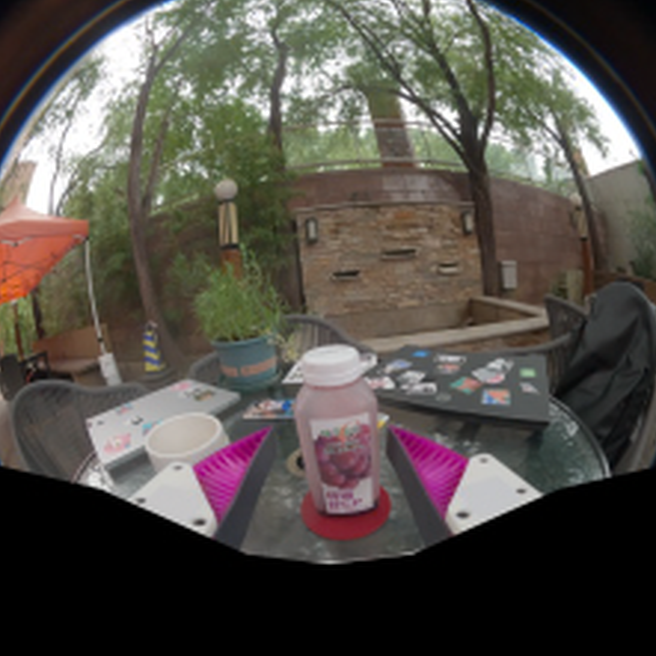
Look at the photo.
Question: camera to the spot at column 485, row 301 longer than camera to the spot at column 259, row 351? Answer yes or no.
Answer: Yes

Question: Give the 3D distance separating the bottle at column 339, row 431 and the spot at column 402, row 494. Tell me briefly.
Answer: Just about 12.1cm.

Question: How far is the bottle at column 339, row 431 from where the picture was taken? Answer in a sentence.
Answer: The bottle at column 339, row 431 sits about 17.4cm away.

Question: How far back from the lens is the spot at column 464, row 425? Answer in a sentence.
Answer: I'd estimate 30.5cm.

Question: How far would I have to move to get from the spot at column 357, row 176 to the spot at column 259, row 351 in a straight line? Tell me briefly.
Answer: 310.9cm or so.

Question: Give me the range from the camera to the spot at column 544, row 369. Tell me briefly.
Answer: Depth: 33.9cm.

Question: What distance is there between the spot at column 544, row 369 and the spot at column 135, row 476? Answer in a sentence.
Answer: It's about 68.1cm.

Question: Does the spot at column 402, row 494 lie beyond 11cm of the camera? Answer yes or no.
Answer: Yes

